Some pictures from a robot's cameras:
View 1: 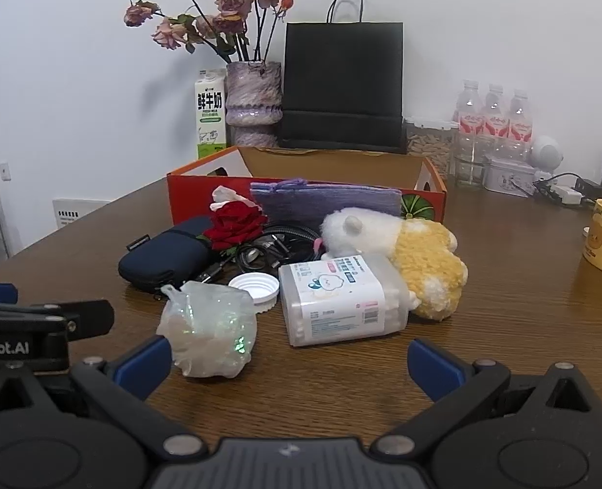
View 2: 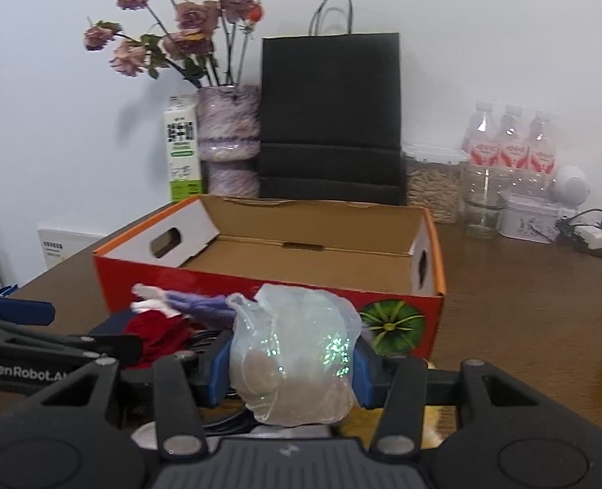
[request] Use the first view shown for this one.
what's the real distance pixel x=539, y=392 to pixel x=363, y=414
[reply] Best guess: 14.3 centimetres.
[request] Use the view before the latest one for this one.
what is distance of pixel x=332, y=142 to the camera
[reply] Somewhere near 75.0 centimetres.
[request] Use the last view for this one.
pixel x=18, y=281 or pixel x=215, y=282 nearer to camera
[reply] Pixel x=215, y=282 is the nearer one.
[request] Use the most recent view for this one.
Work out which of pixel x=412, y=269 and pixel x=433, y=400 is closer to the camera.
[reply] Pixel x=433, y=400 is closer.
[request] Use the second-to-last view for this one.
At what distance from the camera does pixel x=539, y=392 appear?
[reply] It's 6.7 centimetres away.
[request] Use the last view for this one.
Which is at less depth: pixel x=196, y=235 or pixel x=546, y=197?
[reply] It's pixel x=196, y=235.
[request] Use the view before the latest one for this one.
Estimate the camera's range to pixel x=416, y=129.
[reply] Roughly 69.5 centimetres from the viewpoint.
